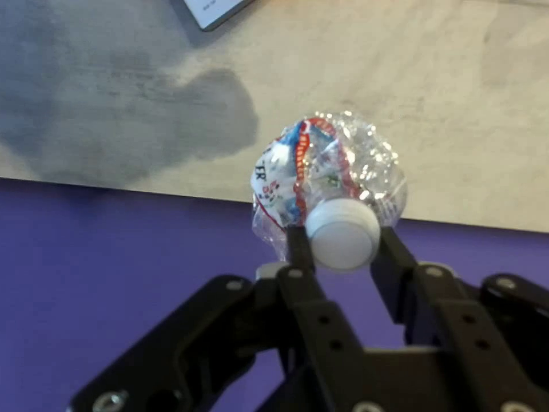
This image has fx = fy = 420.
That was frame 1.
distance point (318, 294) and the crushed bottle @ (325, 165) 8.2 cm
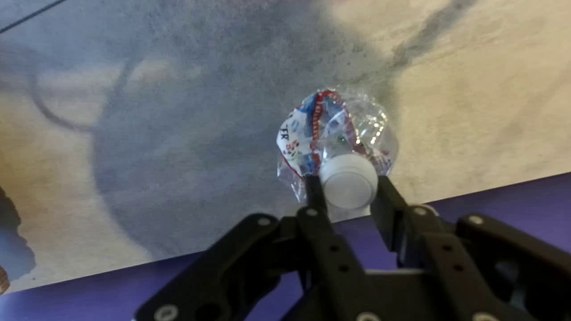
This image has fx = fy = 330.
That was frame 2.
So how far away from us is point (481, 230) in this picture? 11.3 cm
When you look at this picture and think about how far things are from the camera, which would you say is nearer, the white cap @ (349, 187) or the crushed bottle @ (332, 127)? the white cap
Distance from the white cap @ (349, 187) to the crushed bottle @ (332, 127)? 4.3 cm
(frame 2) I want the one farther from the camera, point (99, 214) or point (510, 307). point (99, 214)
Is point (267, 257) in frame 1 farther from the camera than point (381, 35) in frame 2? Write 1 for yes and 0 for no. 1
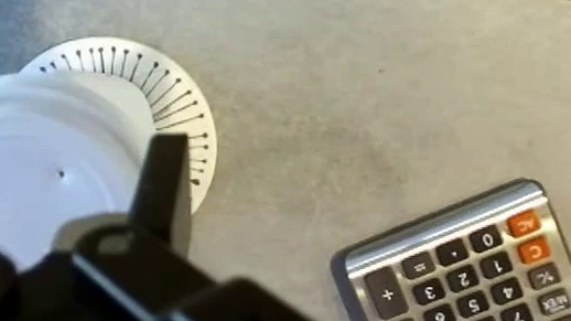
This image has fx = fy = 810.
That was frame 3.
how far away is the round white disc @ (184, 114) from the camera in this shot 37.6 cm
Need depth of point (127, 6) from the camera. 36.6 cm
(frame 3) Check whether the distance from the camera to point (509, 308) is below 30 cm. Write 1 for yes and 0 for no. 0
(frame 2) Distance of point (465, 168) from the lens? 25.1 cm
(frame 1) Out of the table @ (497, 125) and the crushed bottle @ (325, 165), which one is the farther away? the table
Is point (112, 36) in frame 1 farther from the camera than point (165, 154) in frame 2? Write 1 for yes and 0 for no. 1
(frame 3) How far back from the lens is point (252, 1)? 36.8 cm
